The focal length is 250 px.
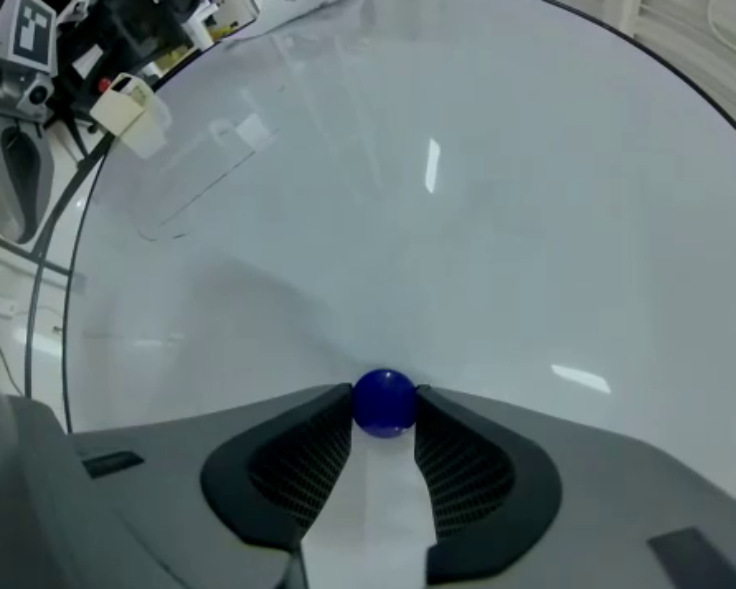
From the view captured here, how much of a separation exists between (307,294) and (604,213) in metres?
0.201

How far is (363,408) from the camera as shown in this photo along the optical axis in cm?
10.8

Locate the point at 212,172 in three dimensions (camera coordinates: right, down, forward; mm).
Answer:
(-168, -124, 223)

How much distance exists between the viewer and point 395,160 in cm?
16.4

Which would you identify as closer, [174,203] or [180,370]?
[180,370]

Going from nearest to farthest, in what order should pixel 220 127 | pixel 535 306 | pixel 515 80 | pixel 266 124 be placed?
pixel 535 306 < pixel 515 80 < pixel 266 124 < pixel 220 127

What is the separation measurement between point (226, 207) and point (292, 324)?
0.132 m

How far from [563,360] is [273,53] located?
52.3 centimetres

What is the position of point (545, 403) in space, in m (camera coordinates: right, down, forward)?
(0.089, 0.059, 0.108)

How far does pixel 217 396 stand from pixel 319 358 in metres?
0.086

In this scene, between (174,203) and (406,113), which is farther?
(174,203)

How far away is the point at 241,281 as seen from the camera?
0.175 m

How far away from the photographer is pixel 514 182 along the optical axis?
5.37 inches

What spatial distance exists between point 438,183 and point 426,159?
2.5cm

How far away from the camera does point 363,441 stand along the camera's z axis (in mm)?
129

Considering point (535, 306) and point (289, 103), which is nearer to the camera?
point (535, 306)

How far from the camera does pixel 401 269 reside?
14.5 centimetres

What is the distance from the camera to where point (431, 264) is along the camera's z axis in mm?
140

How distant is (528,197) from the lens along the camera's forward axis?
0.432 feet

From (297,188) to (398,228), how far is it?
9.1 centimetres

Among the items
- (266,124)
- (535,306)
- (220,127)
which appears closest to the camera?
(535,306)

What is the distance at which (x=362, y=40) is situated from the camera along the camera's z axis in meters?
0.226

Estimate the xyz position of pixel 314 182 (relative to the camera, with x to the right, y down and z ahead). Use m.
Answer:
(-0.043, -0.086, 0.179)
